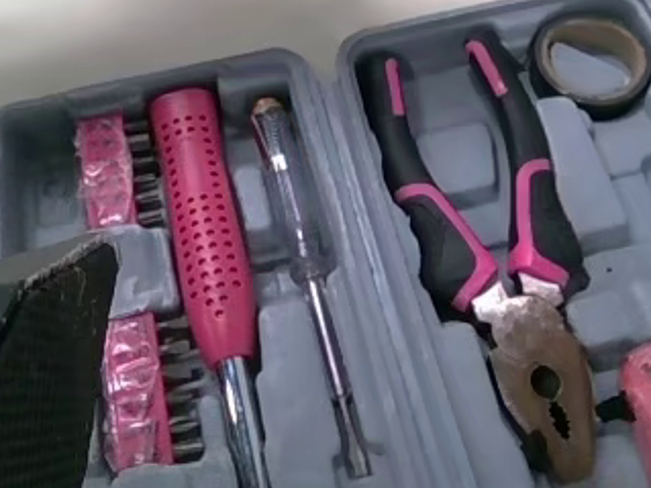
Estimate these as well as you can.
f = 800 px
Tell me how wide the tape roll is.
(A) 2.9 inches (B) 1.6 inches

(B) 1.6 inches

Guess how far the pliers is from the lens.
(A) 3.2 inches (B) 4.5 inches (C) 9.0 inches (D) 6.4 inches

(C) 9.0 inches

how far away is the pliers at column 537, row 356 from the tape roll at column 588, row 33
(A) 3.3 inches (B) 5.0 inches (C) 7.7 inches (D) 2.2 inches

(B) 5.0 inches

